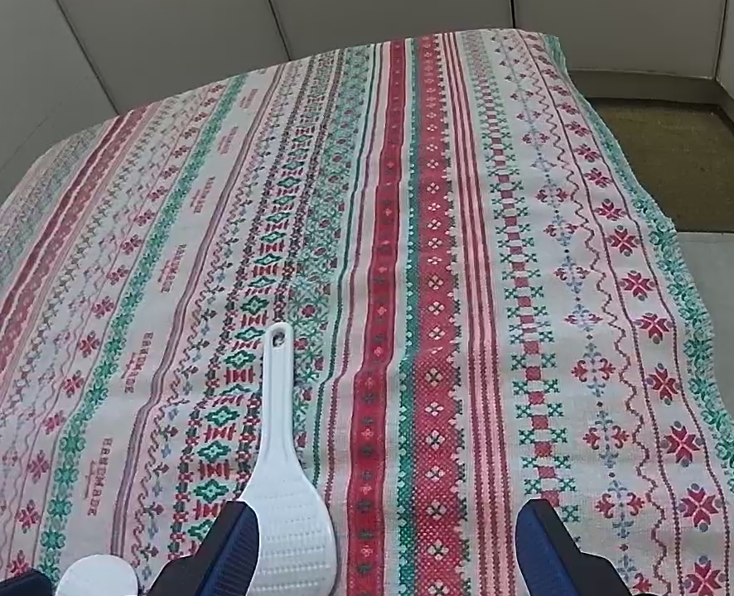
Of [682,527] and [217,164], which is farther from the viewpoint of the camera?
[217,164]

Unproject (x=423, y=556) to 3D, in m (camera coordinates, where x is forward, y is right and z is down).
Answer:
(0.165, 0.020, 0.092)

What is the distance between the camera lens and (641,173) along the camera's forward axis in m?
0.741

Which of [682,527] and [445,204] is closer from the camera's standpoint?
[682,527]

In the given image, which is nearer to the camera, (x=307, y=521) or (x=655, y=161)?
(x=307, y=521)

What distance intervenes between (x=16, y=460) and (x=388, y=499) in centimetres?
22.2

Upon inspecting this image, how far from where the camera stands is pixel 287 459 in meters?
0.197

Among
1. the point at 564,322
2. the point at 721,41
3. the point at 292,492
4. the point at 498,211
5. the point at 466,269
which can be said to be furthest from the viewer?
the point at 721,41

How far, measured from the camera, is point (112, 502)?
0.678 feet

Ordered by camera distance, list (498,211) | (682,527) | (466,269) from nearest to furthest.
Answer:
(682,527), (466,269), (498,211)

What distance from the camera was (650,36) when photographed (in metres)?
0.743

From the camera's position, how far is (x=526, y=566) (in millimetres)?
102

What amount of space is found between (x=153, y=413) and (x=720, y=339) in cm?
62.0

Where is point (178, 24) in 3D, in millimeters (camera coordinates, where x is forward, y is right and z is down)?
(817, -351, -527)

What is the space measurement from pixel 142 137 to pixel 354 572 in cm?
44.7

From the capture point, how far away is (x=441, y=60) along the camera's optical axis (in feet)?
1.352

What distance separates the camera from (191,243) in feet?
1.053

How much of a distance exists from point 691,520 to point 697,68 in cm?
97.3

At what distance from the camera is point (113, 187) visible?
407mm

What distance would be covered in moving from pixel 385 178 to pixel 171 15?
0.769 meters

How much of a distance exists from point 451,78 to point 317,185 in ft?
0.514

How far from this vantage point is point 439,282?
0.248 metres

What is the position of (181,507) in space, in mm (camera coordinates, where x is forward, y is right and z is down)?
(198, -82, 88)
